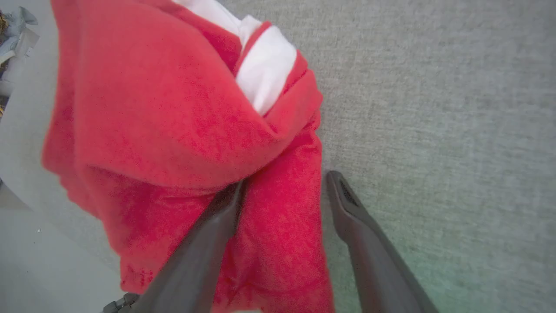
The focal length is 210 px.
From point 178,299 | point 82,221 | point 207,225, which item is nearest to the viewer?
point 178,299

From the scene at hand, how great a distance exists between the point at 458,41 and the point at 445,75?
0.016 m

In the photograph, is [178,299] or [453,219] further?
[453,219]

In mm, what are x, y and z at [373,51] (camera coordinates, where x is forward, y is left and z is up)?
(97, -44, 48)

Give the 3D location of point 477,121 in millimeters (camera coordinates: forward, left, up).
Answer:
(78, -75, 13)

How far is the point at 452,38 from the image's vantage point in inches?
3.38

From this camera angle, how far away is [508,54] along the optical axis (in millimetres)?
77

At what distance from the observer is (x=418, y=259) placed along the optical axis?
0.079 m

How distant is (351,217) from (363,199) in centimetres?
1.6

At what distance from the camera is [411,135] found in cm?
8.6

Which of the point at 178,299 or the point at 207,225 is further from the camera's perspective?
the point at 207,225

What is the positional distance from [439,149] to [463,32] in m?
0.050

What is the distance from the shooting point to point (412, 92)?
0.289ft

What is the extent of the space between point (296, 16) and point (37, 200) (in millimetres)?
308

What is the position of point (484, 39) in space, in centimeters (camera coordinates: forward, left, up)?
(8.1, -8.3, 4.7)

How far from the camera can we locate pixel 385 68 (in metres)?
0.094

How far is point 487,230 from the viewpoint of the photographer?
72mm

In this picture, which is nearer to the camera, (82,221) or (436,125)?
(436,125)

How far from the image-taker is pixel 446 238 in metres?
0.076

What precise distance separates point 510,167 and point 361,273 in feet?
0.214

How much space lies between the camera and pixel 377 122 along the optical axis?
0.091 metres

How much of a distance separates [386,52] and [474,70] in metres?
0.034

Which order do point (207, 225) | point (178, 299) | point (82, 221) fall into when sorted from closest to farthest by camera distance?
point (178, 299), point (207, 225), point (82, 221)
